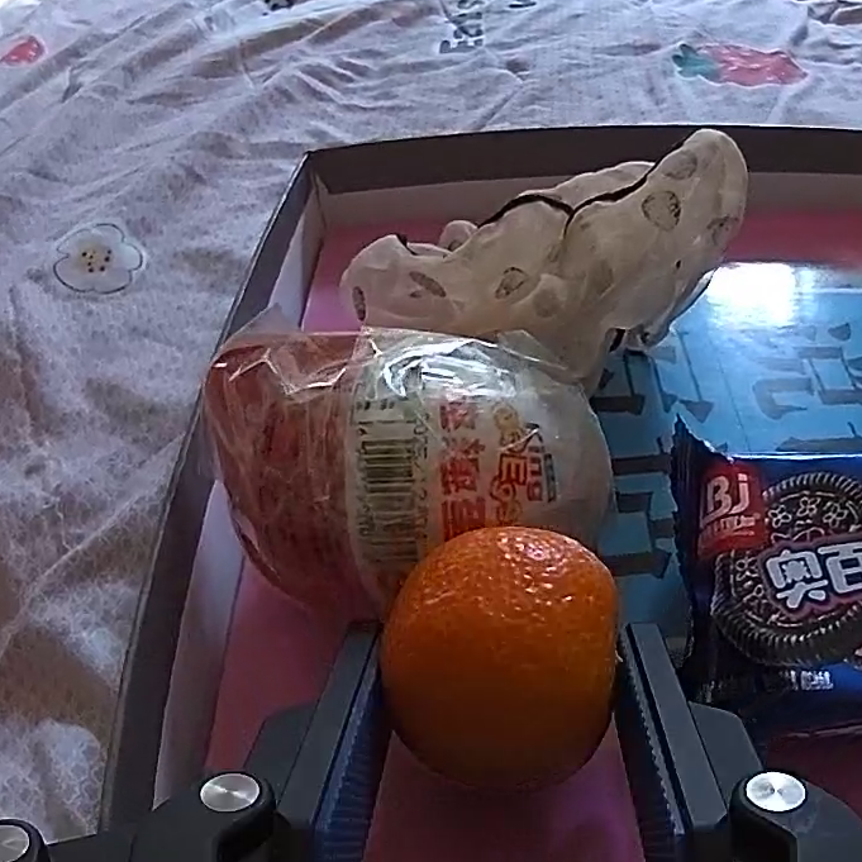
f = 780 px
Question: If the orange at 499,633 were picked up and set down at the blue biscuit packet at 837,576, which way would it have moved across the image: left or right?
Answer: Right.

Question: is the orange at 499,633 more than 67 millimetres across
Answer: No.

